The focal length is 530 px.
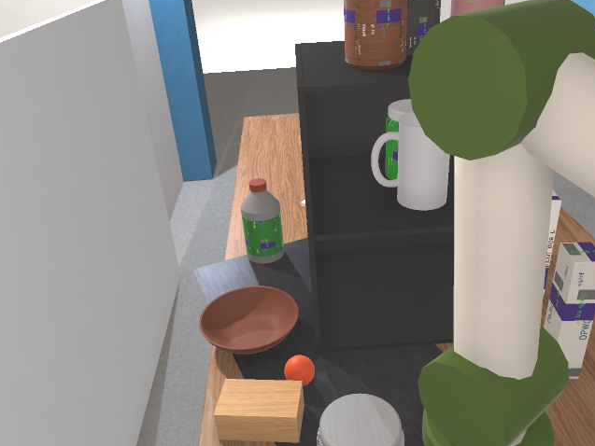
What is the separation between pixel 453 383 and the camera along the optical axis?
52.1 cm

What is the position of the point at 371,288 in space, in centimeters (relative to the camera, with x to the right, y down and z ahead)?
(12.2, 10.8, 86.3)

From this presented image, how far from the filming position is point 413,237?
961mm

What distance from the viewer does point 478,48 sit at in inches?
14.55

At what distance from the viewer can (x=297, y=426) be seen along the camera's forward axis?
0.611m

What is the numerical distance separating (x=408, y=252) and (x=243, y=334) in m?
0.341

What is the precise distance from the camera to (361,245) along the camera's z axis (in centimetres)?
96.8

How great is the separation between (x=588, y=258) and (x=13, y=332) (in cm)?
82.8

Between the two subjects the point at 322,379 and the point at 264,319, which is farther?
the point at 264,319

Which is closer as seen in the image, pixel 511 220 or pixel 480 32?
pixel 480 32

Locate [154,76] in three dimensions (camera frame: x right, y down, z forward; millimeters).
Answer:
(-635, -656, 2395)

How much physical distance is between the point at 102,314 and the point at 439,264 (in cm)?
76.8

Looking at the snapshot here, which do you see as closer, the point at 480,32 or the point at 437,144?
the point at 480,32

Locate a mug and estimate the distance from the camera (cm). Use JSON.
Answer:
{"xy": [415, 166], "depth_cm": 67.2}

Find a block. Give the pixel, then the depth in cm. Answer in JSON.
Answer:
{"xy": [260, 411], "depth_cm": 61.5}

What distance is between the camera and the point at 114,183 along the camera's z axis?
54.36 inches

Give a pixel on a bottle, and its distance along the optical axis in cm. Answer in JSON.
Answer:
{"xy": [262, 224], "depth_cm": 92.8}

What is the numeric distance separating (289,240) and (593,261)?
571 millimetres

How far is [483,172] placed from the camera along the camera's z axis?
0.425 m

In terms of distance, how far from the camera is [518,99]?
0.358 metres

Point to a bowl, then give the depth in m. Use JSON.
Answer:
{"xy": [248, 319], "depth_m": 0.824}
